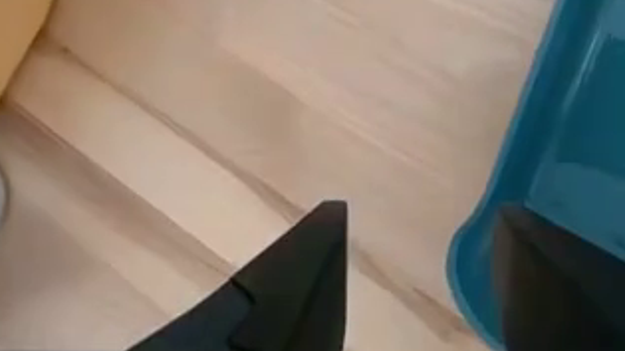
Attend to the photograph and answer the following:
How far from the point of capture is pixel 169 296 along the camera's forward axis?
358mm

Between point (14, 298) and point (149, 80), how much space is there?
164 millimetres

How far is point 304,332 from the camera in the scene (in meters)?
0.07

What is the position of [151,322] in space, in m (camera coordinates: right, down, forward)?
(-0.086, 0.079, 0.365)

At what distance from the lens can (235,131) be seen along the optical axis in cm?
32.6

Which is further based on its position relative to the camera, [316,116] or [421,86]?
[316,116]

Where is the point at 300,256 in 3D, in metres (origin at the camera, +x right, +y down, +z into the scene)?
(-0.001, 0.010, 0.082)

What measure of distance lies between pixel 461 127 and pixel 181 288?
173mm

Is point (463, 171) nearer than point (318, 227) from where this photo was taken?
No

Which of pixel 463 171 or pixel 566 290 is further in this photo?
pixel 463 171

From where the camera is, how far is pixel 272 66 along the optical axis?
1.023 ft

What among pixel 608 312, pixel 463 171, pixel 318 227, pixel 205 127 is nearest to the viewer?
pixel 608 312

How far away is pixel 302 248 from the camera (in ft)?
0.28

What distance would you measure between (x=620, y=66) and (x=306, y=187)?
0.497 ft

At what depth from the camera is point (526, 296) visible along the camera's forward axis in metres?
0.09

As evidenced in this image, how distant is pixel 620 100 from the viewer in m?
0.25

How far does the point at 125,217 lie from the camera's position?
14.23 inches

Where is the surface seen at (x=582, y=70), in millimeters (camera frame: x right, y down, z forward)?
(111, -43, 253)

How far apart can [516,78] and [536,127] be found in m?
0.03

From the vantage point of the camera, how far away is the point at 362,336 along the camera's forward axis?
31.6 centimetres

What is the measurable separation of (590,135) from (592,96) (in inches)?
0.65

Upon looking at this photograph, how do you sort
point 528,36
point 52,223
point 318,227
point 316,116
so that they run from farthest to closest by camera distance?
1. point 52,223
2. point 316,116
3. point 528,36
4. point 318,227

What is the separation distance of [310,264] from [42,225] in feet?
1.13
